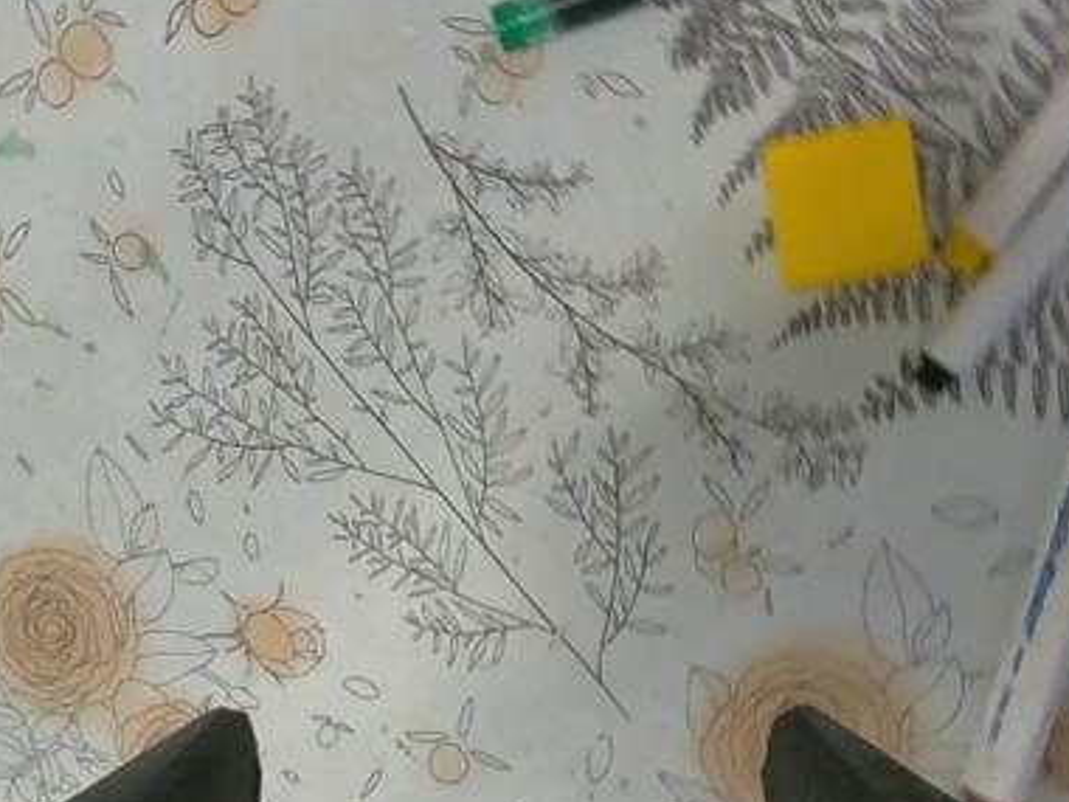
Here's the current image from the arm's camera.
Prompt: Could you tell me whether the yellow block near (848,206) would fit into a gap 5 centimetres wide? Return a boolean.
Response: true

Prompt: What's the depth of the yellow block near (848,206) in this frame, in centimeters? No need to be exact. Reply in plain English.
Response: 21 centimetres from the camera.

